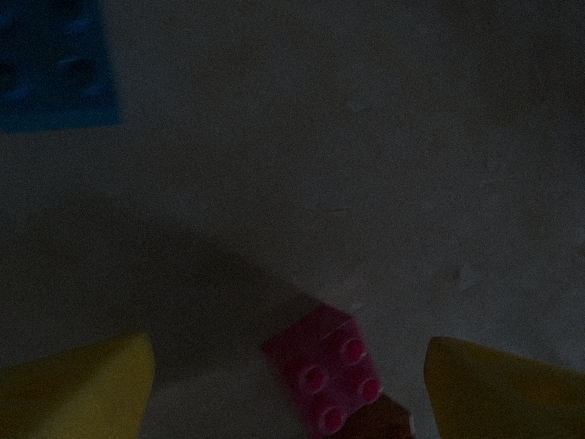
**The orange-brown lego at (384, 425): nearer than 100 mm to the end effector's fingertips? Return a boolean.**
true

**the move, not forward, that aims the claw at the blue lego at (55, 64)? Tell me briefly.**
Approximately 58 mm to the left and 68 mm up.

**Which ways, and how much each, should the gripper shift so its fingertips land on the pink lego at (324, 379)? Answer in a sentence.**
11 mm to the right, 22 mm down and 11 mm forward to get there.

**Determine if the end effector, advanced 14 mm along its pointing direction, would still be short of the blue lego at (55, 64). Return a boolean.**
true

